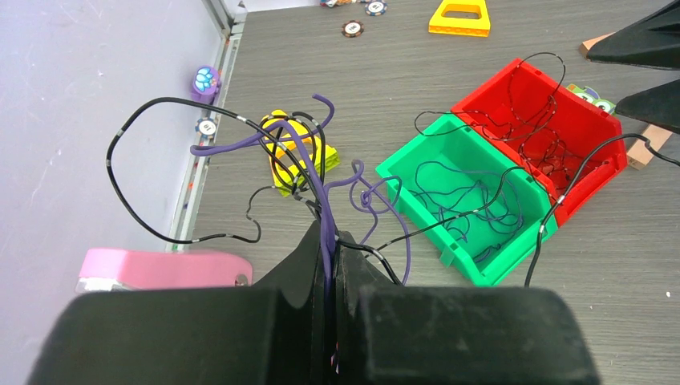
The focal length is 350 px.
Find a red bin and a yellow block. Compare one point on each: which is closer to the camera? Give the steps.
Red bin: at (548, 150), depth ≈ 46.0 cm
Yellow block: at (451, 26), depth ≈ 56.1 cm
Depths: 46.0 < 56.1
Closer: red bin
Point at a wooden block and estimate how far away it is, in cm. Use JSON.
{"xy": [638, 154], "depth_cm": 42.7}
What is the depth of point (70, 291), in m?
0.392
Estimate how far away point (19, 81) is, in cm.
33.9
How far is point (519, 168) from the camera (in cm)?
37.6
